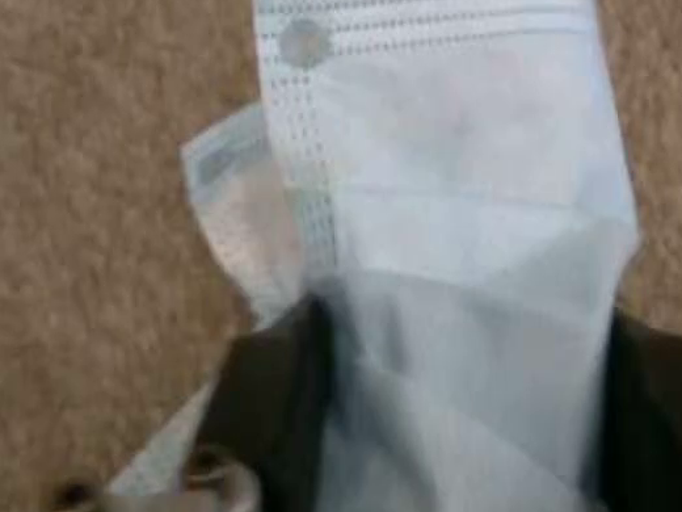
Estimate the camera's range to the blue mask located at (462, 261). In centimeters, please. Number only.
11.8
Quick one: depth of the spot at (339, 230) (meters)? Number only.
0.120
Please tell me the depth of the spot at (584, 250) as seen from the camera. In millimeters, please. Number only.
114
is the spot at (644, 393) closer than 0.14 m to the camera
yes
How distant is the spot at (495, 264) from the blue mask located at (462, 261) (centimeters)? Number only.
0.6
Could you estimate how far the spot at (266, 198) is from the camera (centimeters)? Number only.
14.0
